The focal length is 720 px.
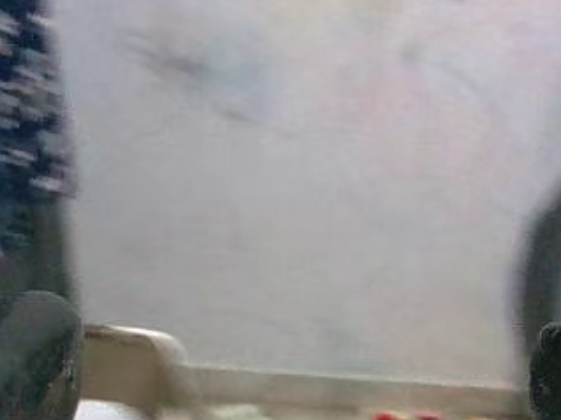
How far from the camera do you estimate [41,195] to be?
1151 mm

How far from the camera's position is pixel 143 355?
0.339m

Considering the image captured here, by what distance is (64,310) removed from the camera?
0.091 meters

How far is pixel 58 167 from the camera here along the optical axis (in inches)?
46.63

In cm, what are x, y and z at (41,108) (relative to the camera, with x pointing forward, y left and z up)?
(114.1, 37.9, 16.0)

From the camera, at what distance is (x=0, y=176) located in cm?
92.1

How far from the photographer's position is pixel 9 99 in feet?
3.458

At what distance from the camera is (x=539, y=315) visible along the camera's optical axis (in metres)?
0.481

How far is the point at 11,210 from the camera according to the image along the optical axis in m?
0.929

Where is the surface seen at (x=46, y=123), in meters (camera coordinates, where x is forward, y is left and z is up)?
(1.156, 0.376, 0.137)

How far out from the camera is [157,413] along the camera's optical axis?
1.044 feet
